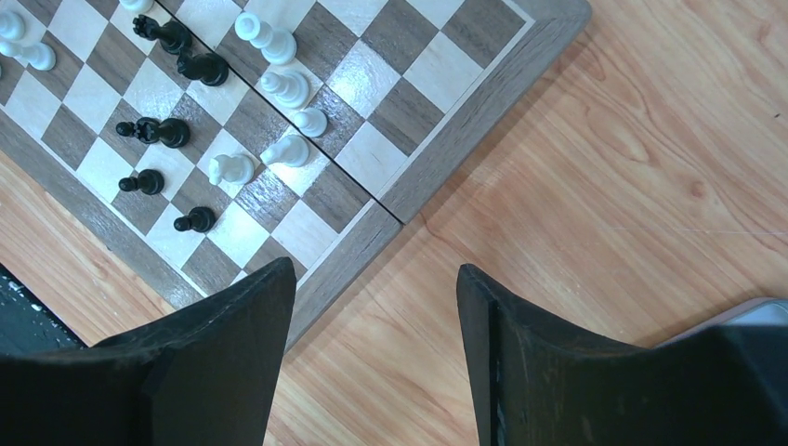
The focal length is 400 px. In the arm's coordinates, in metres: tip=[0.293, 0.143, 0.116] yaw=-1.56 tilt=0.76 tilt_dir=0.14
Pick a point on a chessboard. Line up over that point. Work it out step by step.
Chessboard: pixel (419, 67)
Where the gripper would land: (398, 235)
Error right in the picture ≈ 0.013 m
Error up in the picture ≈ 0.090 m
Picture right, in the arm's axes = (cos(yaw), sin(yaw)) = (cos(-1.56), sin(-1.56)) = (0.011, -1.000)
Picture up, in the arm's axes = (-sin(yaw), cos(yaw)) = (1.000, 0.011)
Move = error right × picture right + error up × picture up = 0.013 × (0.011, -1.000) + 0.090 × (1.000, 0.011) = (0.090, -0.012) m
Goal = tip + move = (0.293, 0.143) + (0.090, -0.012) = (0.383, 0.131) m
Length of the move = √(0.090² + (-0.012)²) = 0.091 m
Lined up to begin with (within 0.02 m)? 0.091 ≥ 0.02, so no
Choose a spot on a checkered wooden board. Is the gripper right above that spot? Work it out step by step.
Checkered wooden board: pixel (113, 83)
Where the gripper would land: (398, 235)
Error right in the picture ≈ -0.171 m
Error up in the picture ≈ 0.092 m
Picture right, in the arm's axes = (cos(yaw), sin(yaw)) = (cos(-1.56), sin(-1.56)) = (0.011, -1.000)
Picture up, in the arm's axes = (-sin(yaw), cos(yaw)) = (1.000, 0.011)
Move = error right × picture right + error up × picture up = -0.171 × (0.011, -1.000) + 0.092 × (1.000, 0.011) = (0.090, 0.172) m
Goal = tip + move = (0.293, 0.143) + (0.090, 0.172) = (0.383, 0.315) m
Length of the move = √(0.090² + 0.172²) = 0.194 m
Lined up (within 0.02 m)? 0.194 ≥ 0.02, so no
